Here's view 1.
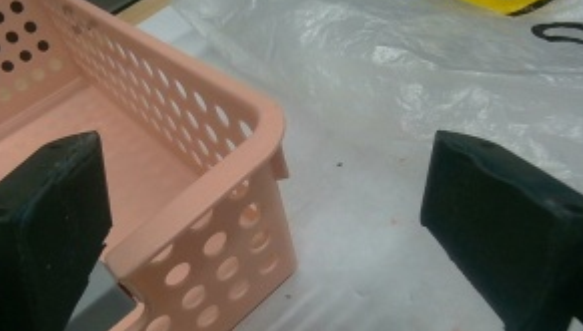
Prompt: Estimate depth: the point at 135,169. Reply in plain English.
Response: Roughly 25.0 cm from the viewpoint.

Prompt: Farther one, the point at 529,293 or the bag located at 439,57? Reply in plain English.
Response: I'd go with the bag located at 439,57.

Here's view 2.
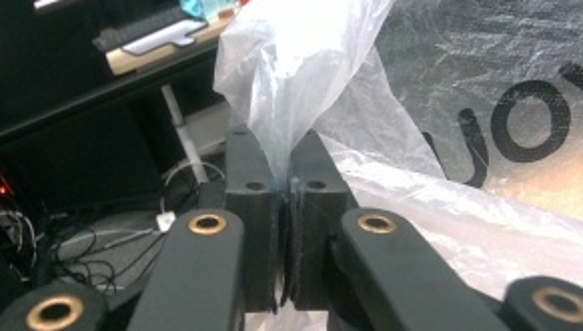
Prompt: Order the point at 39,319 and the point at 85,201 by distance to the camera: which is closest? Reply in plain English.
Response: The point at 39,319.

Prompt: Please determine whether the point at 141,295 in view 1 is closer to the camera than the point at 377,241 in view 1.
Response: yes

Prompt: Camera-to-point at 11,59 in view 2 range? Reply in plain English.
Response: I'd say 139.7 cm.

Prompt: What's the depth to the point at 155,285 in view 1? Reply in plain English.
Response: 12.3 cm from the camera.

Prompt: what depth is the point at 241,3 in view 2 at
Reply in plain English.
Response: It's about 115.9 cm away.

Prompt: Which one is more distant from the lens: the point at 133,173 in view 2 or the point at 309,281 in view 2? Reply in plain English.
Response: The point at 133,173 in view 2, it's more distant.

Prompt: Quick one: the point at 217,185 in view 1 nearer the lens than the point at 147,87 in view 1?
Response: yes

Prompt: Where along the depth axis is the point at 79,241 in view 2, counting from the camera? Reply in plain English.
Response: Approximately 167.2 cm.

